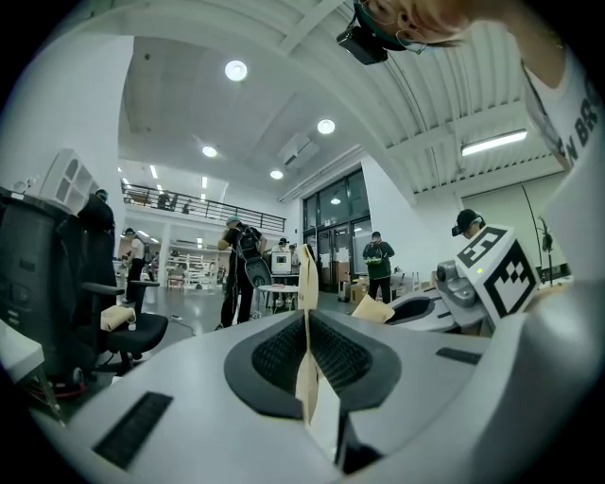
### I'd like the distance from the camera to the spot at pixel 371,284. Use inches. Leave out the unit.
107.9

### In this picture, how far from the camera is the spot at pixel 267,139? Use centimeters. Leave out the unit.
465.5

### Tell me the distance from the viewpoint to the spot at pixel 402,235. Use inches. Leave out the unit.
123.1

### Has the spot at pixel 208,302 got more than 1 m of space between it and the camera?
yes

